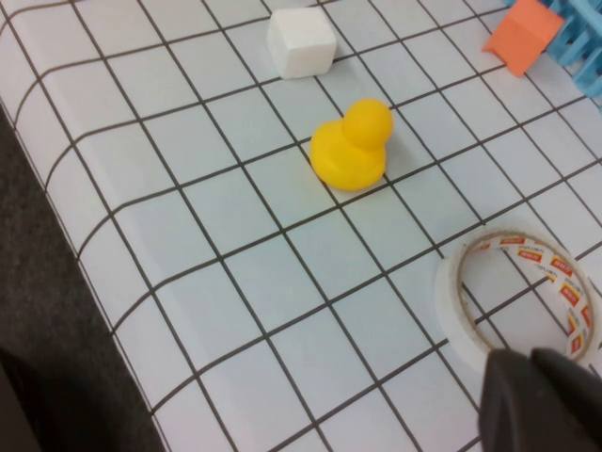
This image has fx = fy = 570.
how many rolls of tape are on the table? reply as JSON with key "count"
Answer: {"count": 1}
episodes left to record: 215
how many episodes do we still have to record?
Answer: 215 episodes
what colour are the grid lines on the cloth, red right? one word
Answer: Black
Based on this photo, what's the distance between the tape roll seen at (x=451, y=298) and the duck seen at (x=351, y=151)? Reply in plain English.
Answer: Roughly 100 millimetres.
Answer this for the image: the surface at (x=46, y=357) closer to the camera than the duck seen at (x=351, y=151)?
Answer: No
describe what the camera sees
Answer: A white surface with a black grid holds a yellow duck-like toy, a white cube, an orange block, a roll of tape and part of a blue plastic item, with a dark gripper part at the lower right.
